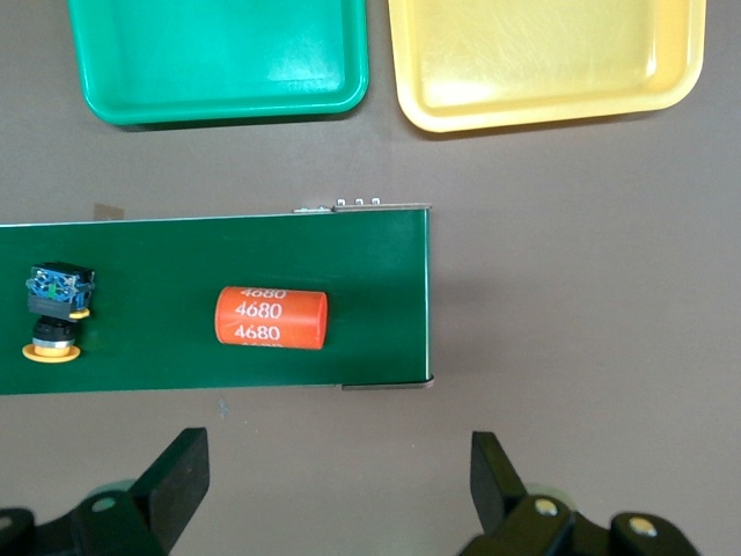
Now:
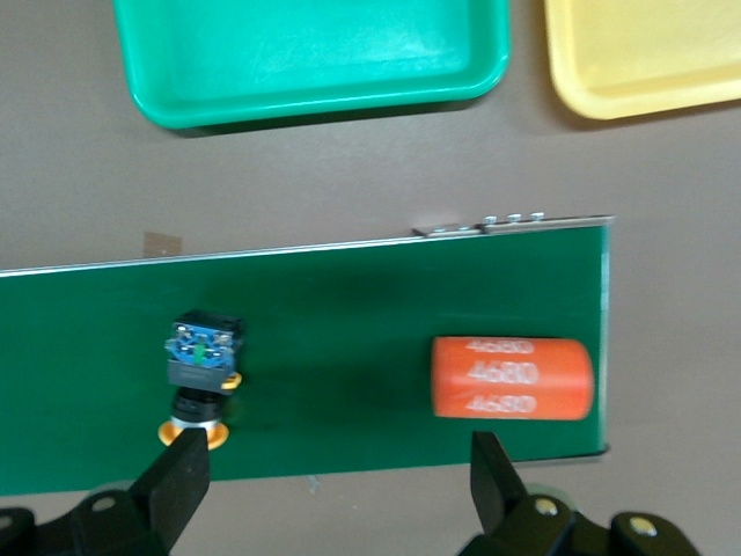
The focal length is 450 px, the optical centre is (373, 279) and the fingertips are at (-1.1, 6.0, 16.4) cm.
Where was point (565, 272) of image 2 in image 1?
[392, 243]
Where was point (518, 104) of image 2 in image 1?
[382, 118]
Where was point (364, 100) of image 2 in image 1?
[259, 110]
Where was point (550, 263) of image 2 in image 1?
[380, 235]
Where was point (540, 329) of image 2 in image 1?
[368, 286]
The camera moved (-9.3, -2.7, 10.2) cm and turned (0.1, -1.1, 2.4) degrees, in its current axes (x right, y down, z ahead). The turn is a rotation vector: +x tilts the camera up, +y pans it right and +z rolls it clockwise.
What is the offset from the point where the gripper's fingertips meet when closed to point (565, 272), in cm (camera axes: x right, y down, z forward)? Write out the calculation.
Match in image 1: (392, 243)
Lens distortion: small
Corrected for the turn = (392, 243) rotated by (-0.1, 1.1, -2.4) degrees = (399, 243)
Shift in x = 399 - 565 = -166 px
Pixels from centre = 399 - 373 = 26 px
Depth = (focal length * move right - pixels from centre * move ahead) / shift = (450 * (-9.3) - 26 * 10.2) / (-166) = (-4185 - 265.2) / (-166) = -4450.2 / (-166) = 26.8 cm
Right of the camera = (x - centre x) * depth / focal length = (565 - 373) * 26.8 / 450 = 11.4 cm
Down from the camera = (y - centre y) * depth / focal length = (272 - 279) * 26.8 / 450 = -0.4 cm
From the fingertips = (right, down, depth) - fingertips = (11.4, -0.4, 26.8) - (-1.1, 6.0, 16.4) = (12.5, -6.4, 10.4) cm
Between the fingers? no
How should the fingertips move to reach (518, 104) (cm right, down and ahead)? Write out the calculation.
Match in image 1: (382, 118)
Lens distortion: small
Corrected for the turn = (382, 118) rotated by (-0.1, 1.1, -2.4) degrees = (384, 118)
Shift in x = 384 - 518 = -134 px
Pixels from centre = 384 - 373 = 11 px
Depth = (focal length * move right - pixels from centre * move ahead) / shift = (450 * (-9.3) - 11 * 10.2) / (-134) = (-4185 - 112.2) / (-134) = -4297.2 / (-134) = 32.1 cm
Right of the camera ≈ 10.4 cm
Down from the camera ≈ -12.6 cm
From the fingertips = (right, down, depth) - fingertips = (10.4, -12.6, 32.1) - (-1.1, 6.0, 16.4) = (11.5, -18.6, 15.7) cm
Between the fingers? no
